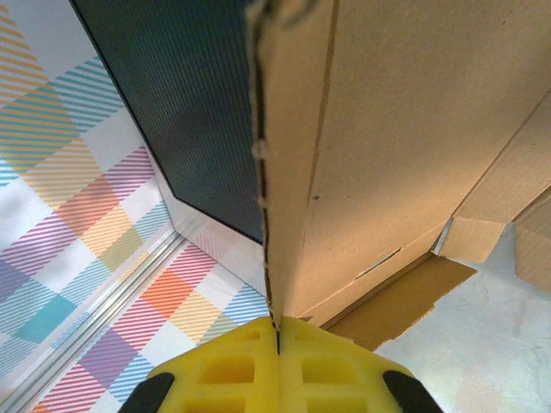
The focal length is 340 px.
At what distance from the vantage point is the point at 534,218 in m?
0.218

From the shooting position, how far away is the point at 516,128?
7.44 inches

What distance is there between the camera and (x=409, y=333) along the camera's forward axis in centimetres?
45.1

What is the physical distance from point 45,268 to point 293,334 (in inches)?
23.07

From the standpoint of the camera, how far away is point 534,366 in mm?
336

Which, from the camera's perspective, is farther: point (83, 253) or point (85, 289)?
point (85, 289)

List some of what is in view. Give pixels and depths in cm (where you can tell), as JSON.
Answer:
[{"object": "cardboard panel", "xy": [387, 129]}, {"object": "case", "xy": [189, 112], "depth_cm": 26.1}]

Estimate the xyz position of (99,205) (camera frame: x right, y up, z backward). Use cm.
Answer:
(-28.5, 0.4, -55.7)

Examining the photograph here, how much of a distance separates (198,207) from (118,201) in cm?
26.6

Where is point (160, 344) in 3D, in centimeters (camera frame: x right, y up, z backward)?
(-24.2, -29.9, -73.5)

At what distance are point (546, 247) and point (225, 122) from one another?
0.233m

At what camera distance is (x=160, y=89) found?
0.865 feet

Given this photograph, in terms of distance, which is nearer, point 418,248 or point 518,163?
point 518,163

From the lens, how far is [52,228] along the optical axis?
498 mm

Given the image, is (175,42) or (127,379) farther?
(127,379)

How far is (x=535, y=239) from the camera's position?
0.226 m

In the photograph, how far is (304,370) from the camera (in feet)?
0.229

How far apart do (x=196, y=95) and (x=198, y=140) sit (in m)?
0.052
